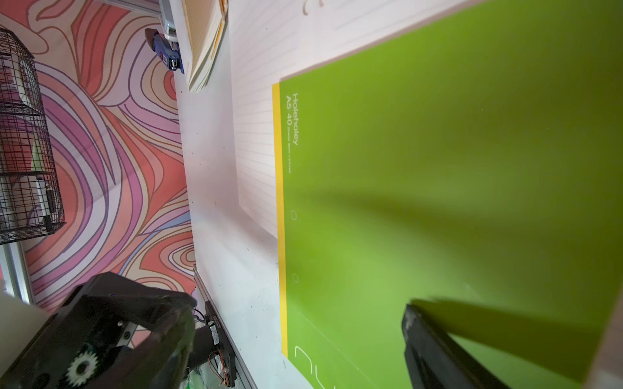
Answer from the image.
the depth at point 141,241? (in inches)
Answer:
around 25.4 in
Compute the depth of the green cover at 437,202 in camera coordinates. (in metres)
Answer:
around 0.083 m
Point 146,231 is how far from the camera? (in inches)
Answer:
around 25.7 in
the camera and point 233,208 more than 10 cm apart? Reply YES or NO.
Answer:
YES
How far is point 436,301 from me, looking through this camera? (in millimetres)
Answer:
around 89 mm
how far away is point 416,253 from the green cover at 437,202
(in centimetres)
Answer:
around 2.3 cm
